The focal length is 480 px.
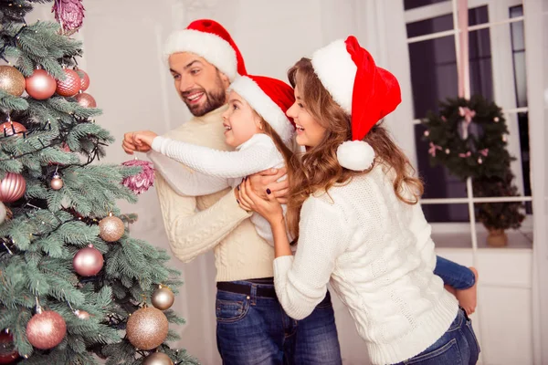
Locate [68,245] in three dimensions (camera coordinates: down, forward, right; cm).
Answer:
(15, 112, -48)

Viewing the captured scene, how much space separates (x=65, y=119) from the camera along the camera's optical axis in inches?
45.7

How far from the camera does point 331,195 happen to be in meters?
1.27

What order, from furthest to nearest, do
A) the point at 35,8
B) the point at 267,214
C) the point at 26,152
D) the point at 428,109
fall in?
1. the point at 428,109
2. the point at 35,8
3. the point at 267,214
4. the point at 26,152

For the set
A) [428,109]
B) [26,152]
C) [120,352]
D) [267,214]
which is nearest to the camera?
[26,152]

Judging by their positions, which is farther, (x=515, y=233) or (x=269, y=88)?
(x=515, y=233)

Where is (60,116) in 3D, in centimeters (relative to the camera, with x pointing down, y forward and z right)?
(-16, 115, -51)

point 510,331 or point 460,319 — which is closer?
point 460,319

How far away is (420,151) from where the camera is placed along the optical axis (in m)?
3.37

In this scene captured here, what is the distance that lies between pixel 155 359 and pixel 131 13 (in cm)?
189

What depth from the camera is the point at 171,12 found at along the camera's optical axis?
2721mm

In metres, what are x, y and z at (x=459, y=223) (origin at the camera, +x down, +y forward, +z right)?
(0.28, 3.32, 1.29)

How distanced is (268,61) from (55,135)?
75.6 inches

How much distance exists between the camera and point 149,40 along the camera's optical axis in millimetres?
2578

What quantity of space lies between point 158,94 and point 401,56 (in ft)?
5.22

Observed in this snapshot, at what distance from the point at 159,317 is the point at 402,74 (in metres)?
2.49

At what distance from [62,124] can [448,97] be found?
253 cm

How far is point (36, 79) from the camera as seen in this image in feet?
3.55

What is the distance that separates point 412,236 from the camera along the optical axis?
1438mm

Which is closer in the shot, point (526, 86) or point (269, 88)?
point (269, 88)

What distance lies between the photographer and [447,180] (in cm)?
341

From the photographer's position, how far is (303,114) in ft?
4.59

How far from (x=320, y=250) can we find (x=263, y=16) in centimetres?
200
